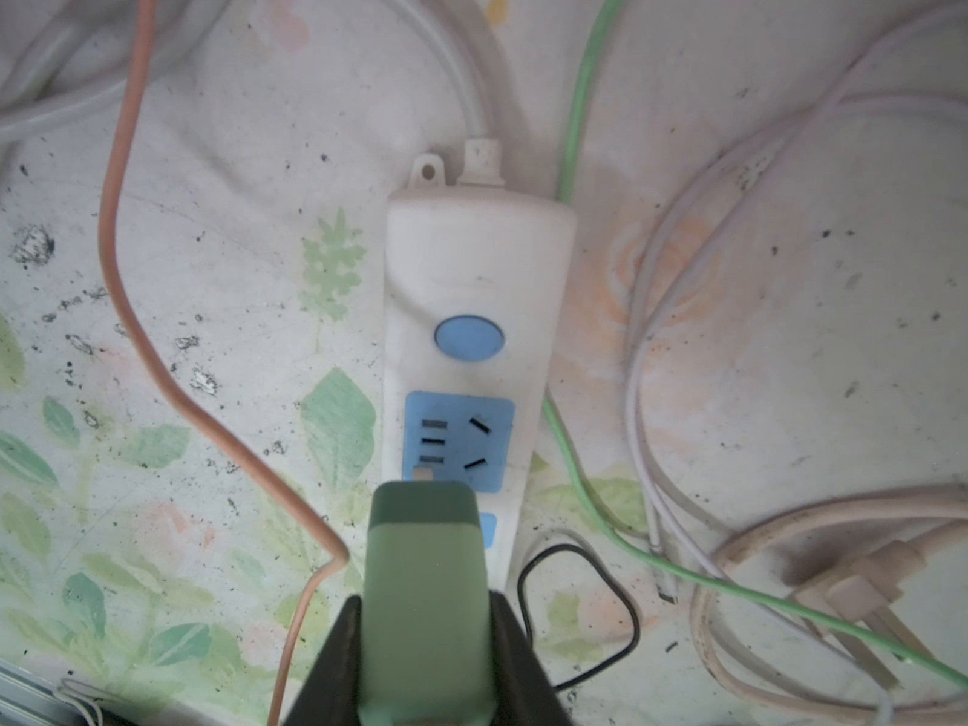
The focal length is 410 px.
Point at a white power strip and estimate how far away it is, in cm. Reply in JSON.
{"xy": [476, 264], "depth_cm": 11.0}
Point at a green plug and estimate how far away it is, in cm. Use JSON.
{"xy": [425, 597], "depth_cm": 8.1}
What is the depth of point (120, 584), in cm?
21.0
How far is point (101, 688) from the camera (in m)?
0.249
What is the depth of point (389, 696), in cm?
7.0
